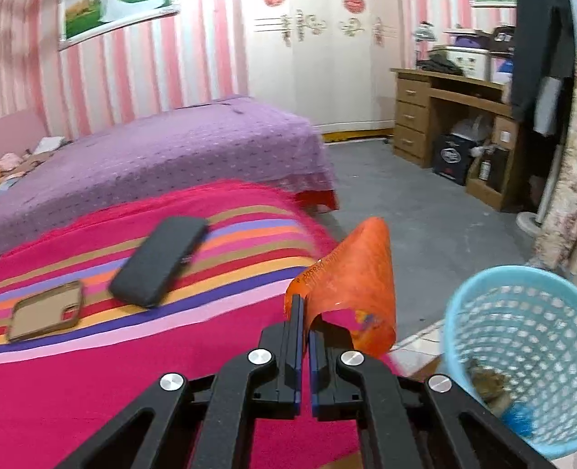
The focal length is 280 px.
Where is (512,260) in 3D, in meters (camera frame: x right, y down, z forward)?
(1.001, 0.118, 0.969)

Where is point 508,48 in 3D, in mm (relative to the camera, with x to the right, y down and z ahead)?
(1365, -1181, 1055)

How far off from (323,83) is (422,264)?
1.900m

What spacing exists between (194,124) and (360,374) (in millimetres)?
1386

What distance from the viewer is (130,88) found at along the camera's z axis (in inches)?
87.07

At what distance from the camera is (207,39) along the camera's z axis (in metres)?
2.212

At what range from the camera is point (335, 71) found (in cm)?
219.9

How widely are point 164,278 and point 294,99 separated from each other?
7.566 feet

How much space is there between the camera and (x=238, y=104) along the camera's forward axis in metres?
1.753

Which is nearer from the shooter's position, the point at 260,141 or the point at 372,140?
the point at 260,141

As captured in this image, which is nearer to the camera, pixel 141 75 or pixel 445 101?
pixel 445 101

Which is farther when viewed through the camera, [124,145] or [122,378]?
[124,145]

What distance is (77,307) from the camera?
0.864 feet

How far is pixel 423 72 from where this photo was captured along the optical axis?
153.0 cm

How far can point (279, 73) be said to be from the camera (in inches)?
81.79

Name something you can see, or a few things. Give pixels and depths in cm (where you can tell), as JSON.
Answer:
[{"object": "purple bed", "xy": [159, 149], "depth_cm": 93.7}, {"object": "clear phone case", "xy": [46, 311]}, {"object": "striped blanket", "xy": [100, 377], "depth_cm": 19.2}, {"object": "dark phone", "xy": [159, 263], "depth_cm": 30.3}, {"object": "orange wrapper", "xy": [351, 290], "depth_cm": 10.6}]

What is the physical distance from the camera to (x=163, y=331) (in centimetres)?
24.0

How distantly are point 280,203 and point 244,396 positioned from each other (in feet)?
1.311
